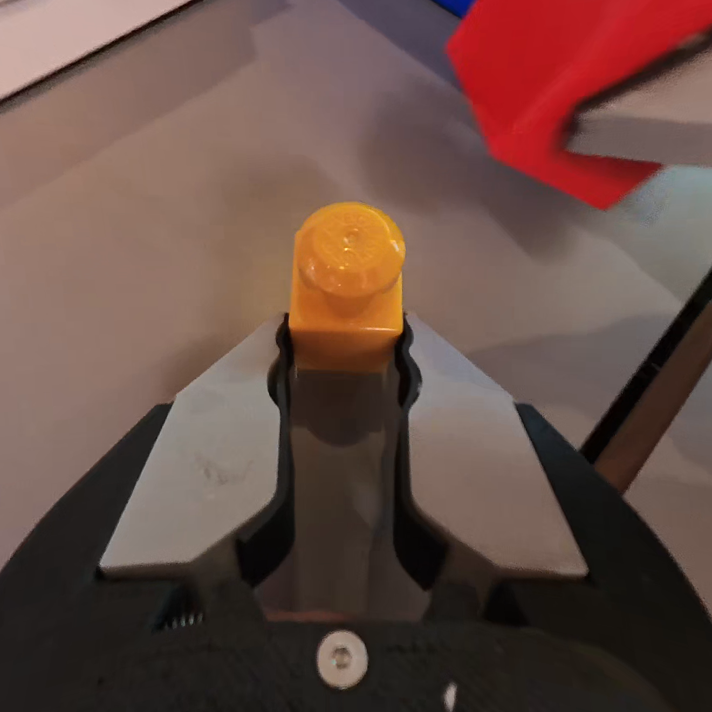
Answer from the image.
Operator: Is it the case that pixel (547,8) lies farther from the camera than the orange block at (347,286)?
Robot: Nope
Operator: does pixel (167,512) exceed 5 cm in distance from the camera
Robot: Yep
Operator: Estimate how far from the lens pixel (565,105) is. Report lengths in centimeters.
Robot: ~6.1 cm
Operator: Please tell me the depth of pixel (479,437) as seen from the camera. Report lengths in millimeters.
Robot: ~86 mm
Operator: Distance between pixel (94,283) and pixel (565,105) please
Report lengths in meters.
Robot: ~0.163 m
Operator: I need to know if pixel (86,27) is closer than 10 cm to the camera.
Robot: Nope
